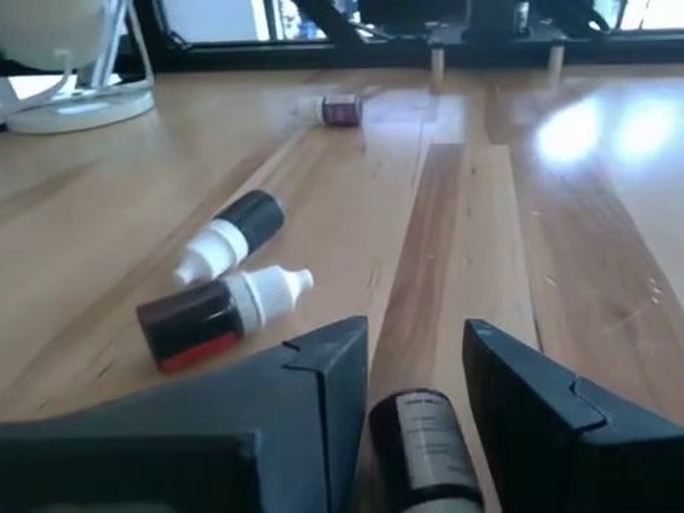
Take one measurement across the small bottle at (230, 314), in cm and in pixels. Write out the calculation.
True size ≈ 2.2 cm
Opposite edges: (218, 280), (240, 340)
Size in pixels = √((240 - 218)² + (340 - 280)²) = 64 px
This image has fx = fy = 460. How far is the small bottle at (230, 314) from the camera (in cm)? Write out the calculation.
Depth = focal length × true size / size in pixels = 460 × 2.2 / 64 = 15.8 cm
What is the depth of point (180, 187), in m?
0.29
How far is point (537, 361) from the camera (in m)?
0.08
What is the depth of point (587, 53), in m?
0.51
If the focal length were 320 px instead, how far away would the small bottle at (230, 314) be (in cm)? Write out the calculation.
Depth = focal length × true size / size in pixels = 320 × 2.2 / 64 = 11.0 cm
